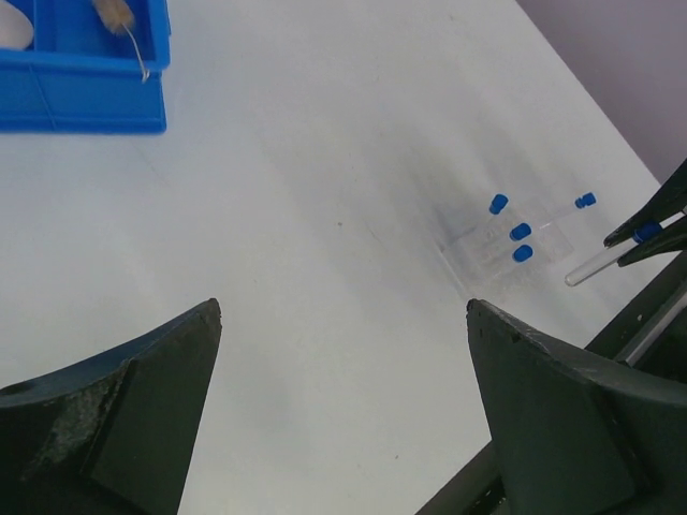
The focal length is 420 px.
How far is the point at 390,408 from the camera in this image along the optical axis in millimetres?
364

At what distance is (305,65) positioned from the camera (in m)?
0.477

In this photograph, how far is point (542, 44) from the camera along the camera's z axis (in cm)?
67.3

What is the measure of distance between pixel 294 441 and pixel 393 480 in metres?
0.090

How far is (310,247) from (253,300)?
0.075 m

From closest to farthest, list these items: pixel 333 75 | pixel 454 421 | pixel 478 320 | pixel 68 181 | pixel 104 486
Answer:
pixel 104 486, pixel 478 320, pixel 68 181, pixel 454 421, pixel 333 75

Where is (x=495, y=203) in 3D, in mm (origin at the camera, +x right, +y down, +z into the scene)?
(137, -53, 388)

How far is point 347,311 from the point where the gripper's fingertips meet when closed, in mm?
236

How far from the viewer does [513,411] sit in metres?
0.108

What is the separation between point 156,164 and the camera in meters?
0.371

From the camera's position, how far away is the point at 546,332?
0.457m

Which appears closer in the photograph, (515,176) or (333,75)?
(333,75)

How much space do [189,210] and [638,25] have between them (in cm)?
71.5

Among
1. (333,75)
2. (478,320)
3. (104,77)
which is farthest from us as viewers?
(333,75)

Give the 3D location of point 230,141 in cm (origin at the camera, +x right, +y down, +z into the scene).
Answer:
(-11.4, -11.6, 40.7)

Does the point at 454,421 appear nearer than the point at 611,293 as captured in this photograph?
Yes

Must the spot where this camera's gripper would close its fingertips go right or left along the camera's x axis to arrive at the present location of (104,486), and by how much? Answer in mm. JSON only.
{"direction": "left", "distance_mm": 44}

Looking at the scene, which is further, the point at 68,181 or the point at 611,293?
the point at 611,293

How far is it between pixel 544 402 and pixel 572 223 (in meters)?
0.516

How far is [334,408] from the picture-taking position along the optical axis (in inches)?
13.65

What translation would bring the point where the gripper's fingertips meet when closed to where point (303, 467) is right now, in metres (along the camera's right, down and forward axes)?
(-0.032, 0.142, 0.173)

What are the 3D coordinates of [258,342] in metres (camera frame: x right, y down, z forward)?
(-0.073, 0.067, 0.345)

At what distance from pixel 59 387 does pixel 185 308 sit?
27.2cm

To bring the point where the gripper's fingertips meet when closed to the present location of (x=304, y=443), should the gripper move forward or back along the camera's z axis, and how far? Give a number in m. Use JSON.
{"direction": "forward", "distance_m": 0.179}

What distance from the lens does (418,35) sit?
1.869 ft

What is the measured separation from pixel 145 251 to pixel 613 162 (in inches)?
25.28

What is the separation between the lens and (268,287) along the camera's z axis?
366mm
